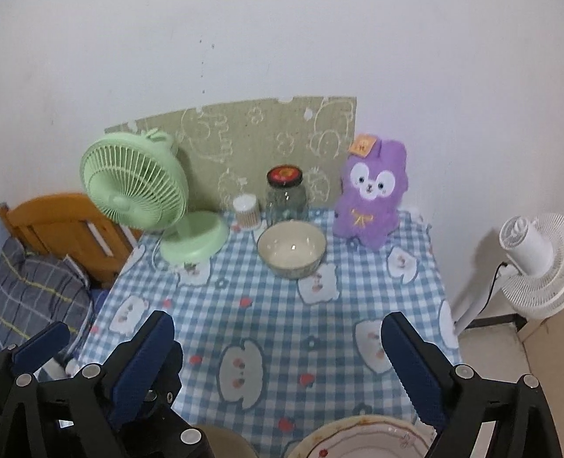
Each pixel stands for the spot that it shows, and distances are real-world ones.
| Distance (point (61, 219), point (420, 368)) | 1072 mm |
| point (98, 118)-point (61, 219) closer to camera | Point (98, 118) |
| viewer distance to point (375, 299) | 458 mm |
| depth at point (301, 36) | 398 mm |
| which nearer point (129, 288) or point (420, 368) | Point (420, 368) |
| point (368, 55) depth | 405 mm |
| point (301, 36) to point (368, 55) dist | 125 mm |
